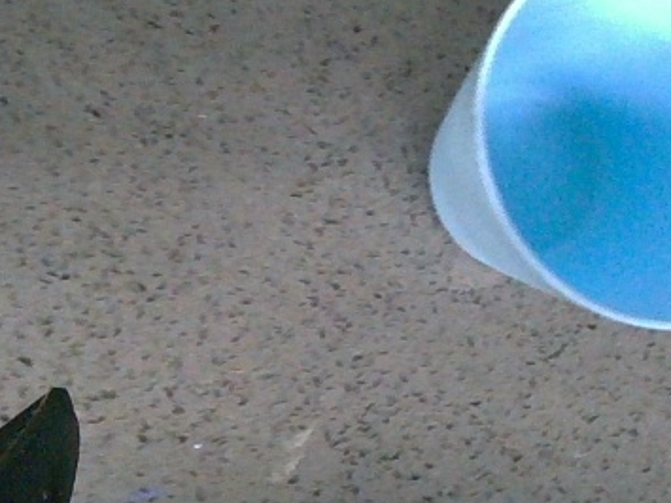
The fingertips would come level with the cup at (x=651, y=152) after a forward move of 11 centimeters.
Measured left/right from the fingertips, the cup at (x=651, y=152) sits 8 centimeters to the right.
